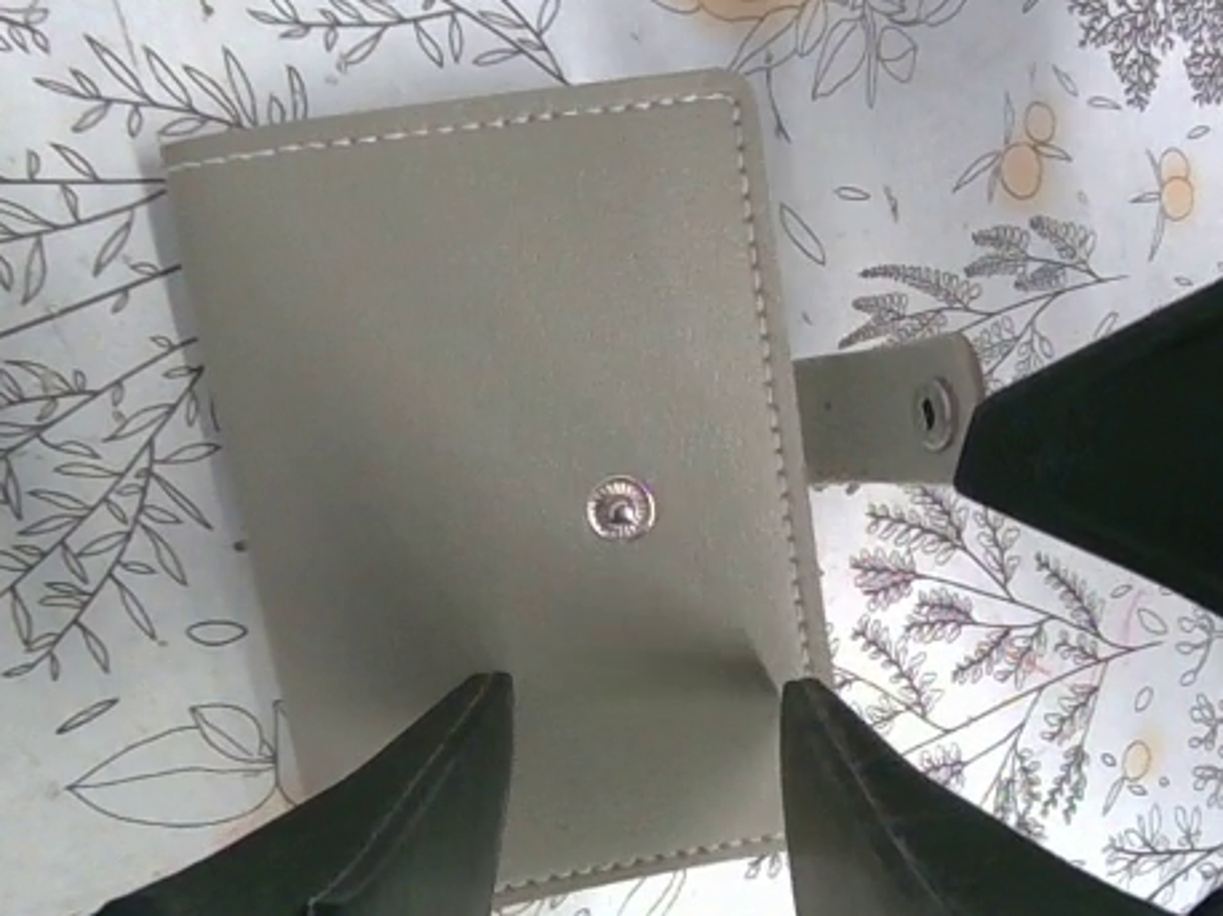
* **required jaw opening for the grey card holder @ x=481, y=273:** 7 centimetres
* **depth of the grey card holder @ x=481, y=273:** 14 centimetres
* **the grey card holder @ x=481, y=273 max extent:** 10 centimetres
